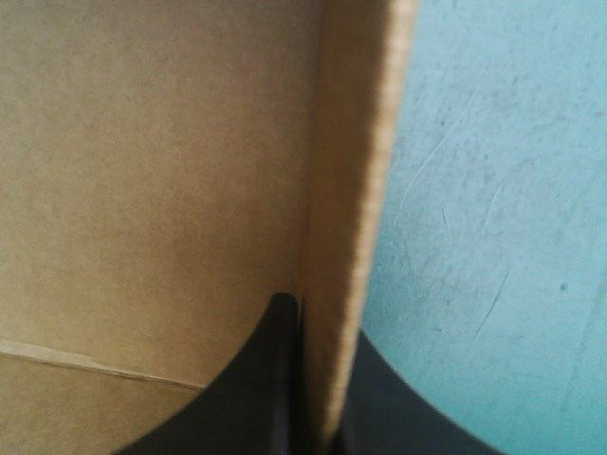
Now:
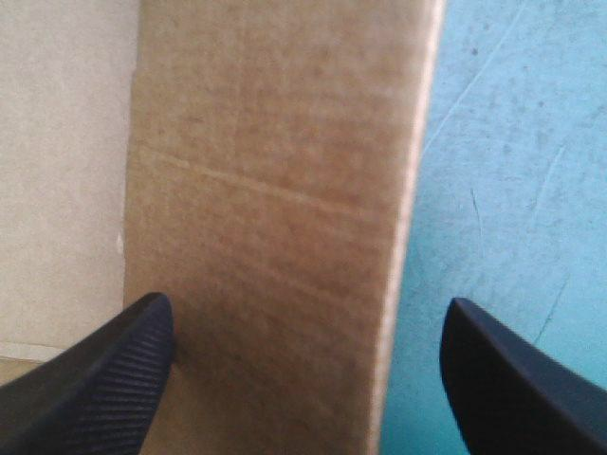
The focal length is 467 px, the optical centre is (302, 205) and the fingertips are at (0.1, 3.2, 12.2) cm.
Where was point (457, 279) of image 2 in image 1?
[433, 269]
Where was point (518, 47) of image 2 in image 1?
[470, 122]
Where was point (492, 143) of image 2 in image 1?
[455, 180]
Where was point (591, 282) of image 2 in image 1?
[525, 274]
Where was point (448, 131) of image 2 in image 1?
[426, 172]
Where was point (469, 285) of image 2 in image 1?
[442, 273]
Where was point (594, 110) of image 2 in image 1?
[521, 161]
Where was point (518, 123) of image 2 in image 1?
[472, 168]
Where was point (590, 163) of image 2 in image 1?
[520, 195]
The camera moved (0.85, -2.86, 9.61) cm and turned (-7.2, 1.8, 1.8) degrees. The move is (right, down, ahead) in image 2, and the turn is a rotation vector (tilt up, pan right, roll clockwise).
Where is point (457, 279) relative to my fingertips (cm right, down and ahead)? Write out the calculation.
In image 1: (433, 269)
Lens distortion: small
Without the rotation = (433, 269) rotated by (7.2, -1.8, -1.8) degrees = (417, 206)
Parallax in y = 206 - 279 = -73 px
Pixels from centre = 206 - 205 = 1 px
Depth = (focal length × move down - pixels from centre × move ahead) / parallax = (467 × (-2.86) - 1 × 9.61) / (-73) = (-1335.62 - 9.61) / (-73) = -1345.23 / (-73) = 18.4 cm
Right of the camera = (x - centre x) × depth / focal length = (457 - 302) × 18.4 / 467 = 6.1 cm
Down from the camera = (y - centre y) × depth / focal length = (279 - 205) × 18.4 / 467 = 2.9 cm
Offset = (right, down, depth) - fingertips = (6.1, 2.9, 18.4) - (0.1, 3.2, 12.2) = (6.0, -0.3, 6.2) cm
Would the fingertips close on that exact spot? no
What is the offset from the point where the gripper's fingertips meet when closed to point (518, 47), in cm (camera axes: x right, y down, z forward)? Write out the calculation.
In image 1: (470, 122)
Lens distortion: small
Without the rotation = (470, 122) rotated by (7.2, -1.8, -1.8) degrees = (455, 56)
Parallax in x = 455 - 518 = -63 px
Pixels from centre = 455 - 302 = 153 px
Depth = (focal length × move right - pixels from centre × move ahead) / parallax = (467 × 0.85 - 153 × 9.61) / (-63) = (396.95 - 1470.33) / (-63) = -1073.38 / (-63) = 17.0 cm
Right of the camera = (x - centre x) × depth / focal length = (518 - 302) × 17.0 / 467 = 7.9 cm
Down from the camera = (y - centre y) × depth / focal length = (47 - 205) × 17.0 / 467 = -5.8 cm
Offset = (right, down, depth) - fingertips = (7.9, -5.8, 17.0) - (0.1, 3.2, 12.2) = (7.8, -9.0, 4.8) cm
Would the fingertips close on that exact spot? no
